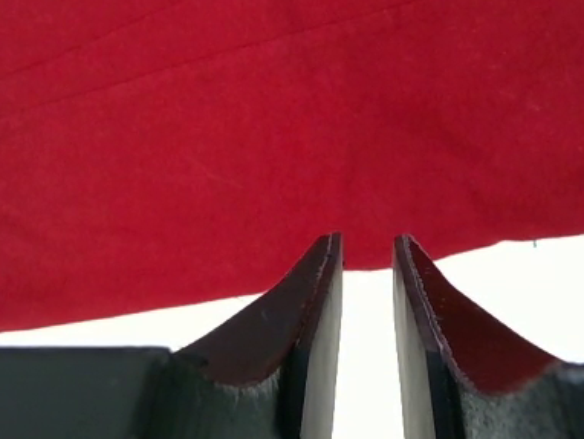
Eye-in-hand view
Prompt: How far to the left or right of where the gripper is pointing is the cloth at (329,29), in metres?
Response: left: 0.014 m

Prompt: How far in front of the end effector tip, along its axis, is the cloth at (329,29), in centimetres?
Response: 10.2 cm

